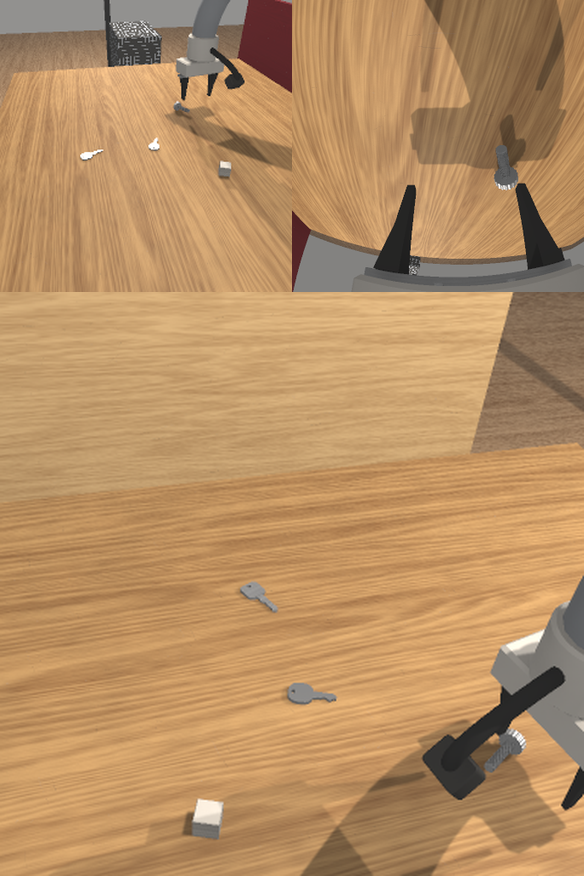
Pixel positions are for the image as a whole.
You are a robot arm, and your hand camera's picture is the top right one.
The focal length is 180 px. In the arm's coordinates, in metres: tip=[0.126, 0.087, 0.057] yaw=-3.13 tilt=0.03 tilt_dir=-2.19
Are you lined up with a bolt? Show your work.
Bolt: at (506, 175)
Going straight down, the gripper lands at: (463, 151)
Offset right in the image: about 0.039 m
Offset up in the image: about -0.016 m
Image right, in the arm's axes = (cos(yaw), sin(yaw)) = (cos(-3.13), sin(-3.13)) = (-1.000, -0.012)
Image up, in the arm's axes = (-sin(yaw), cos(yaw)) = (0.012, -1.000)
Move = offset right * image right + offset up * image up = 0.039 * (-1.000, -0.012) + (-0.016) * (0.012, -1.000) = (-0.039, 0.016) m
Goal = tip + move = (0.126, 0.087) + (-0.039, 0.016) = (0.087, 0.103) m
Distance to move = sqrt((-0.039)^2 + 0.016^2) = 0.042 m
Lined up (within 0.02 m)? 0.042 >= 0.02, so no
